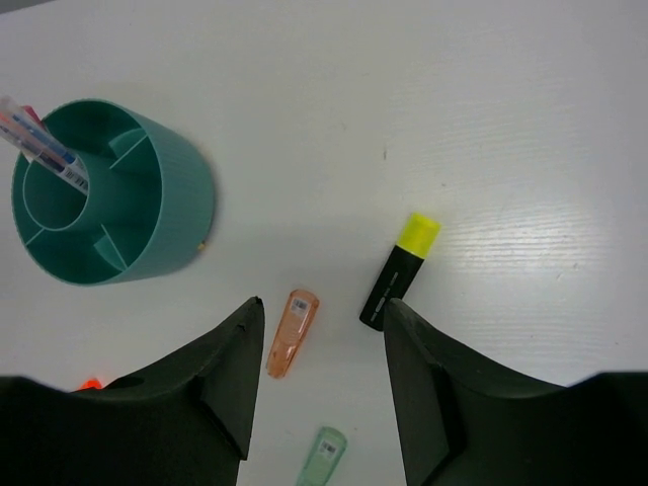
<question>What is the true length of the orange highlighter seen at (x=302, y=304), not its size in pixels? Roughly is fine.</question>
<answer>about 3 inches</answer>
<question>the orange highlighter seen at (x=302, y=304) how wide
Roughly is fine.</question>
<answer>about 1 inch</answer>
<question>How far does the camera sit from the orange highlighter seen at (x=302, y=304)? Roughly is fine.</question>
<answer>about 14 inches</answer>
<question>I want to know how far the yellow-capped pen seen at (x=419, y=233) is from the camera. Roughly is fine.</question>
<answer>about 13 inches</answer>
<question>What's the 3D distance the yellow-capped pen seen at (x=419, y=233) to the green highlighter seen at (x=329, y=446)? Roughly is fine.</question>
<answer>about 8 inches</answer>
